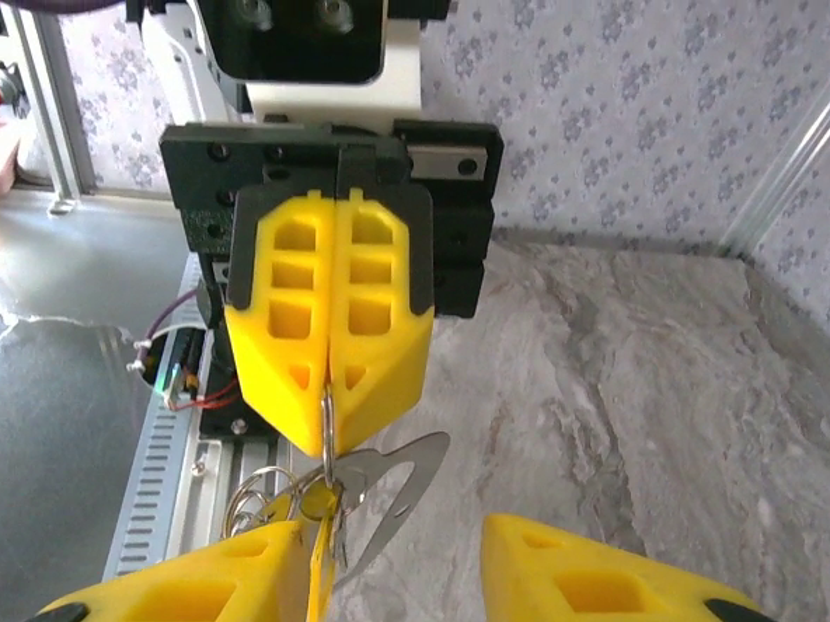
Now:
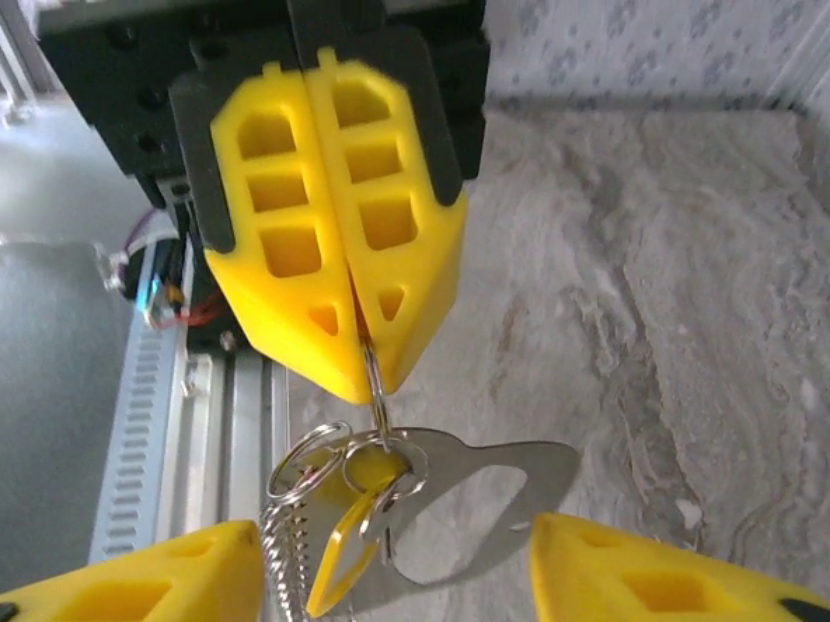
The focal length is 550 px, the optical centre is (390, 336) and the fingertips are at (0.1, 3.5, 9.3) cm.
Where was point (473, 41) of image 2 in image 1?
[483, 210]
